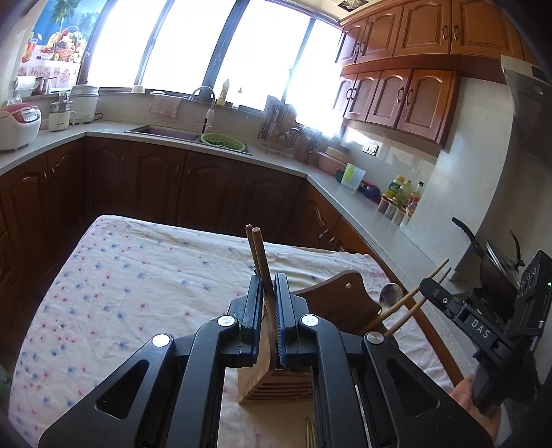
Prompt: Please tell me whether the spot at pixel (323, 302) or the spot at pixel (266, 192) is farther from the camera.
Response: the spot at pixel (266, 192)

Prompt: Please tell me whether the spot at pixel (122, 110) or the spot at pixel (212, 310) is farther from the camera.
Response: the spot at pixel (122, 110)

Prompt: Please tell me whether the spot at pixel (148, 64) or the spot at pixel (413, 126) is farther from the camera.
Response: the spot at pixel (148, 64)

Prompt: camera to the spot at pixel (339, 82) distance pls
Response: 4.7 feet

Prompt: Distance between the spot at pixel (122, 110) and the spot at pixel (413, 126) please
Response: 6.5 feet

